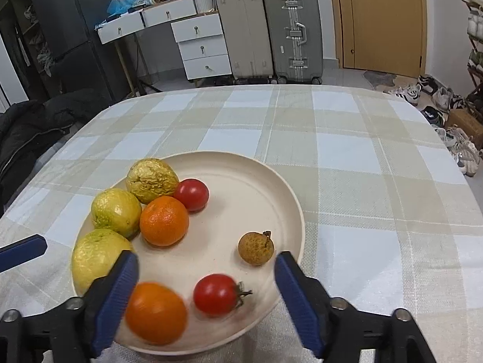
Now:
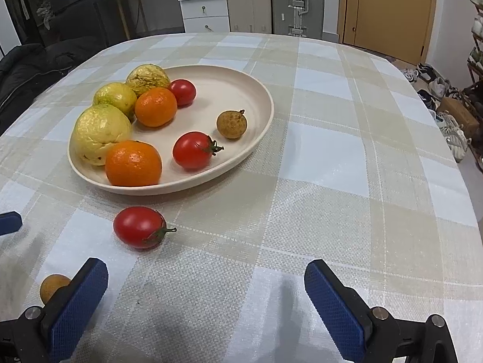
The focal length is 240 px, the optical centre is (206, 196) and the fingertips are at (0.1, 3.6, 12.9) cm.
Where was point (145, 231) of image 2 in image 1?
out of view
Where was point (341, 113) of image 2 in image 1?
[372, 199]
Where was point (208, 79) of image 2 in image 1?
[220, 168]
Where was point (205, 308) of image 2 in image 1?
out of view
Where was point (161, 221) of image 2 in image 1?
out of view
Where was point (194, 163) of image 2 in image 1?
[220, 312]
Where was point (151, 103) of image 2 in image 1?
[159, 223]
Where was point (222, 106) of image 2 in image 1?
[242, 210]
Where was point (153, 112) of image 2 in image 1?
[162, 234]
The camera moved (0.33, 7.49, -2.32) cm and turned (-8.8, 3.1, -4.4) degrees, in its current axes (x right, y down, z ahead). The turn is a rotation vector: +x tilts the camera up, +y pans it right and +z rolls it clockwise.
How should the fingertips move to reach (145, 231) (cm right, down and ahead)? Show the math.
Same point in image 1: out of view, so can't triangulate
Depth by eye ≈ 13.7 cm
Right of the camera ≈ -3.6 cm
Down from the camera ≈ 2.1 cm
From the fingertips = (right, down, depth) − fingertips = (-3.6, 2.1, 13.7) − (0.1, 3.6, 12.9) = (-3.7, -1.5, 0.8) cm
Between the fingers? maybe
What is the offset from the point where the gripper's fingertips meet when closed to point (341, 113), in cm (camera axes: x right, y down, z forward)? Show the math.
Same point in image 1: (372, 199)
Lens distortion: too large to triangulate
Depth by eye ≈ 22.2 cm
Right of the camera ≈ 14.8 cm
Down from the camera ≈ -9.0 cm
From the fingertips = (right, down, depth) − fingertips = (14.8, -9.0, 22.2) − (0.1, 3.6, 12.9) = (14.7, -12.6, 9.3) cm
Between the fingers? no
